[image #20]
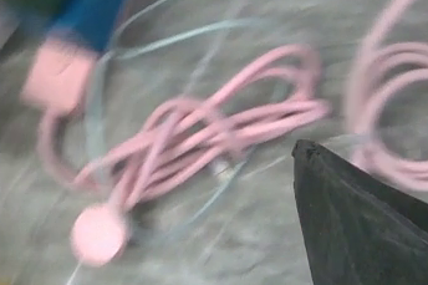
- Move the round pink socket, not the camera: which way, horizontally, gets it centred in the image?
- Right.
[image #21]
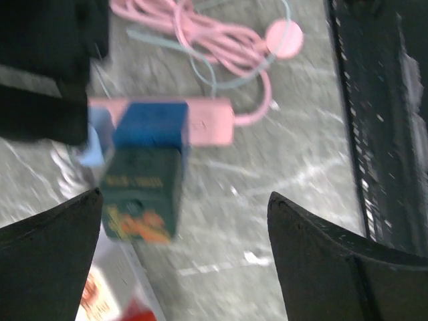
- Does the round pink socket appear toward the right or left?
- Right.
